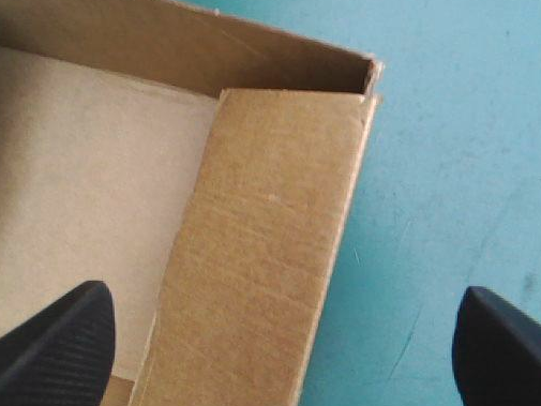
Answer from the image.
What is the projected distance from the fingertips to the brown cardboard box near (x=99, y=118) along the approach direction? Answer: 21.6 centimetres along the approach axis.
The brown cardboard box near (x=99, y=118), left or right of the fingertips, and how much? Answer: 11.3 centimetres to the left.
